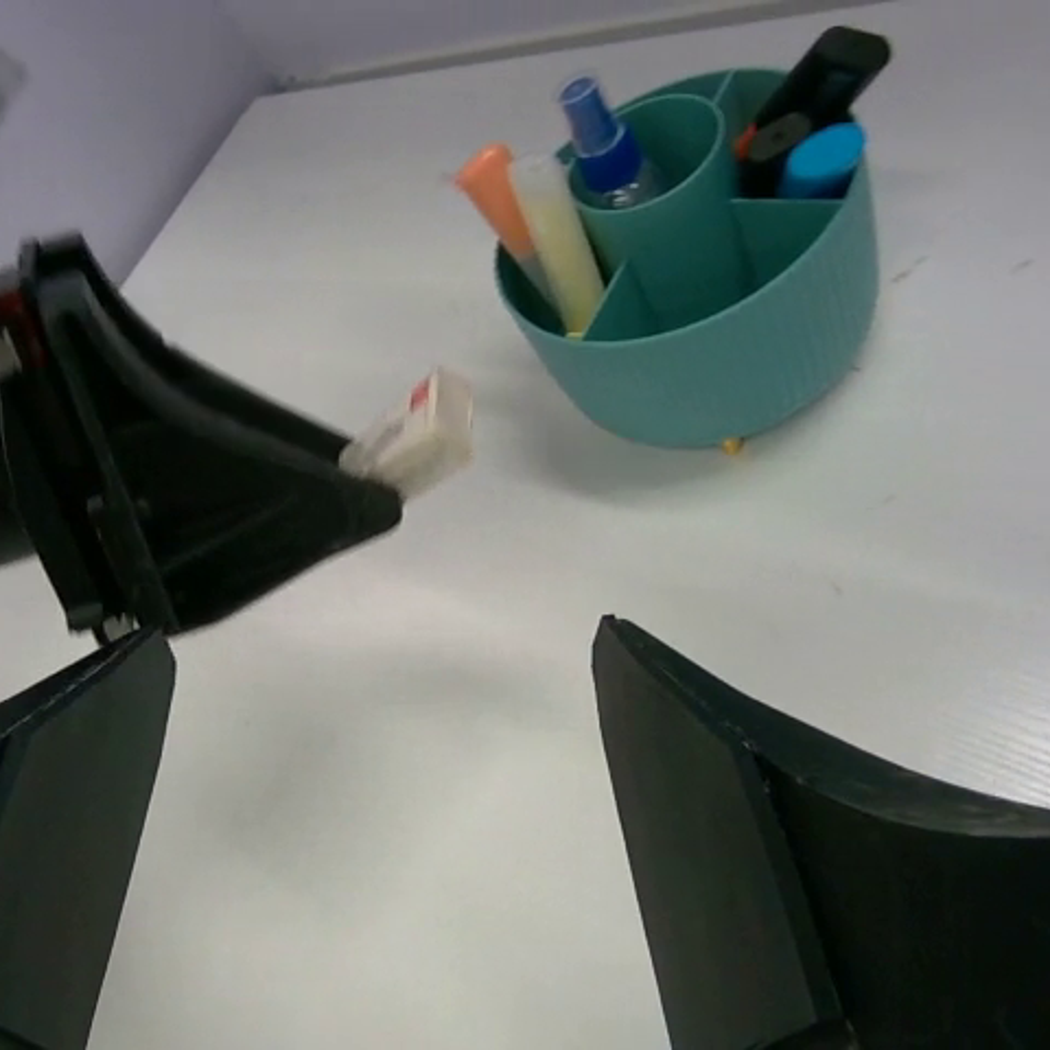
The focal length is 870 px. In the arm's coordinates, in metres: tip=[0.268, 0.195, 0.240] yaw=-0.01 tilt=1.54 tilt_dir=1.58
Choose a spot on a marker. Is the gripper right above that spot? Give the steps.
Marker: pixel (534, 176)
Spot straight below the gripper: (714, 919)
Gap right in the image ≈ 0.023 m, ignoring height (the point only appears left of the landing spot because of the viewpoint)
Gap up in the image ≈ 0.232 m
Image right, in the arm's axes = (cos(yaw), sin(yaw)) = (cos(-0.01), sin(-0.01)) = (1.000, -0.010)
Image up, in the arm's axes = (-sin(yaw), cos(yaw)) = (0.010, 1.000)
Move = gap right × image right + gap up × image up = 0.023 × (1.000, -0.010) + 0.232 × (0.010, 1.000) = (0.025, 0.232) m
Goal = tip + move = (0.268, 0.195) + (0.025, 0.232) = (0.293, 0.427) m
Distance to move = √(0.025² + 0.232²) = 0.233 m
Lined up (within 0.02 m)? 0.233 ≥ 0.02, so no
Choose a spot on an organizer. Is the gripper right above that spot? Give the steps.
Organizer: pixel (736, 316)
Spot straight below the gripper: (714, 919)
Gap right in the image ≈ 0.072 m
Gap up in the image ≈ 0.170 m
Image right, in the arm's axes = (cos(yaw), sin(yaw)) = (cos(-0.01), sin(-0.01)) = (1.000, -0.010)
Image up, in the arm's axes = (-sin(yaw), cos(yaw)) = (0.010, 1.000)
Move = gap right × image right + gap up × image up = 0.072 × (1.000, -0.010) + 0.170 × (0.010, 1.000) = (0.074, 0.169) m
Goal = tip + move = (0.268, 0.195) + (0.074, 0.169) = (0.342, 0.364) m
Distance to move = √(0.074² + 0.169²) = 0.184 m
Lined up (within 0.02 m)? 0.184 ≥ 0.02, so no
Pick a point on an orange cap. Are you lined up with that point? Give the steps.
Orange cap: pixel (482, 176)
Spot straight below the gripper: (714, 919)
Gap right in the image ≈ 0.003 m
Gap up in the image ≈ 0.249 m
Image right, in the arm's axes = (cos(yaw), sin(yaw)) = (cos(-0.01), sin(-0.01)) = (1.000, -0.010)
Image up, in the arm's axes = (-sin(yaw), cos(yaw)) = (0.010, 1.000)
Move = gap right × image right + gap up × image up = 0.003 × (1.000, -0.010) + 0.249 × (0.010, 1.000) = (0.005, 0.249) m
Goal = tip + move = (0.268, 0.195) + (0.005, 0.249) = (0.273, 0.444) m
Distance to move = √(0.005² + 0.249²) = 0.249 m
Lined up (within 0.02 m)? 0.249 ≥ 0.02, so no
